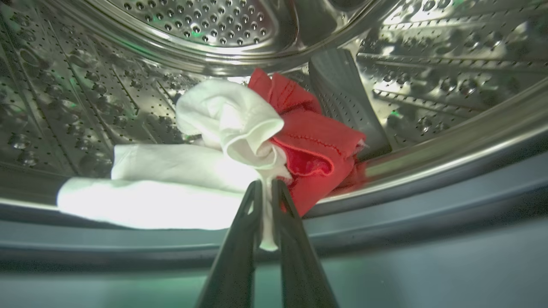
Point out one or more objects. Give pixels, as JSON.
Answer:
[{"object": "clothes", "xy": [312, 145]}]

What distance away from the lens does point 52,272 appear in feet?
0.34
